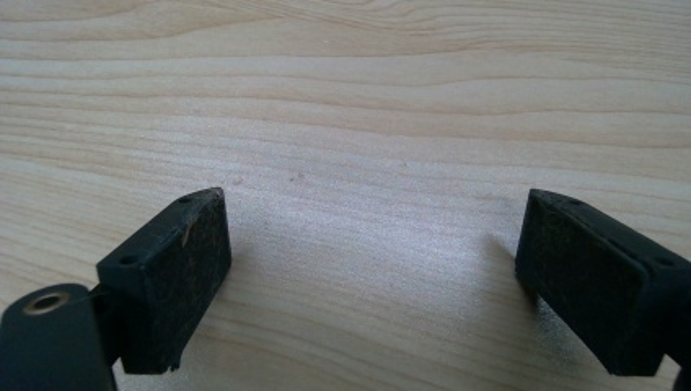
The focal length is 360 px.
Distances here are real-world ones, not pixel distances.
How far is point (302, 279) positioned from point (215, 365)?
3.3 cm

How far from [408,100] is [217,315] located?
102 millimetres

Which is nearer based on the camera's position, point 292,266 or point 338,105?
point 292,266

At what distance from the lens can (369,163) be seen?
12.6 centimetres

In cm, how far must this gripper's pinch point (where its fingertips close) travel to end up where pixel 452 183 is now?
3.2

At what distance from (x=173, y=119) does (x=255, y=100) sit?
3.1 cm

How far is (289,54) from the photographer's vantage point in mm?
148

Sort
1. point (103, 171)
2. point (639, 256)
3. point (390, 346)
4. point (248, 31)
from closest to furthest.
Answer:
point (639, 256)
point (390, 346)
point (103, 171)
point (248, 31)

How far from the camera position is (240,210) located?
11.8 centimetres

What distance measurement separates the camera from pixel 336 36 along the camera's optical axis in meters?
0.153

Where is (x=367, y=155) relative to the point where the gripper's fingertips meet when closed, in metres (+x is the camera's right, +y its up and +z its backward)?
(-0.001, 0.021, -0.015)

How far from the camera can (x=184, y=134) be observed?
130mm

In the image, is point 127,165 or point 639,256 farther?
point 127,165

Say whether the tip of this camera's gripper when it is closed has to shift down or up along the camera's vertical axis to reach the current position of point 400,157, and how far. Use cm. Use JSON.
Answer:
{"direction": "up", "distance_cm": 2.0}

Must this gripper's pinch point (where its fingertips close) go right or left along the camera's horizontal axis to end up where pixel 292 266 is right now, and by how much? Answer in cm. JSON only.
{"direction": "left", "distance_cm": 2.5}

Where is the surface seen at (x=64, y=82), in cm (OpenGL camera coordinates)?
(-11.2, 4.5, -14.0)

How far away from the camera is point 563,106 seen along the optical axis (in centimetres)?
13.9

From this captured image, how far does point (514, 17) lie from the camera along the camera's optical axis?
0.160 metres

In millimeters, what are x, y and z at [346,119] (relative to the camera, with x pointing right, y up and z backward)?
(1, 29, -134)

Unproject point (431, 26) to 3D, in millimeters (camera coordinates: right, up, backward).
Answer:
(38, 75, -157)

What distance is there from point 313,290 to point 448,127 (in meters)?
0.078

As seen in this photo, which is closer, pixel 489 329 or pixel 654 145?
pixel 489 329

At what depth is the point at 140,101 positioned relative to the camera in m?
0.136

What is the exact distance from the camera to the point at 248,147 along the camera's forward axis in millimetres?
128

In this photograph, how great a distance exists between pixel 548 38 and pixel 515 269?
0.109m

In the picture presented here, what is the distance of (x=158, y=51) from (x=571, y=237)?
0.530 ft

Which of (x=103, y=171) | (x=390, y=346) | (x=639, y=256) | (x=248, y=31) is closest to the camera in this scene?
(x=639, y=256)
